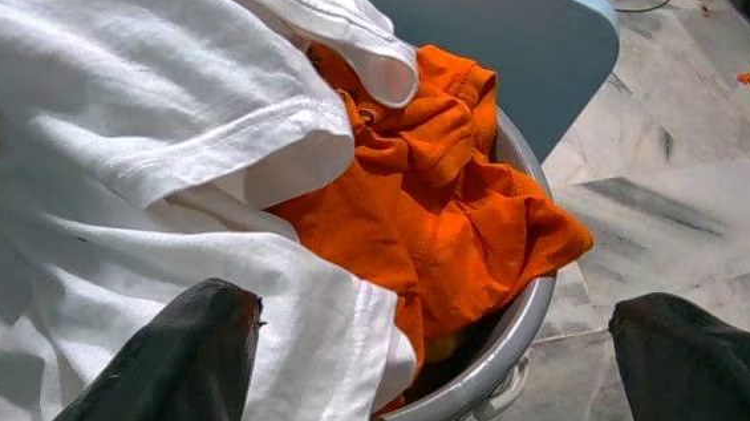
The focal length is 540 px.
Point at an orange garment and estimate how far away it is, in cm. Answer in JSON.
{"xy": [440, 225], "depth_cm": 32.0}
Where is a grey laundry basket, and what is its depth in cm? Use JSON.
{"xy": [490, 377], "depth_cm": 26.7}
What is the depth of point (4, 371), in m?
0.182
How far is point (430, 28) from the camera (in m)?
0.413
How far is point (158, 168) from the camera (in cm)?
19.1
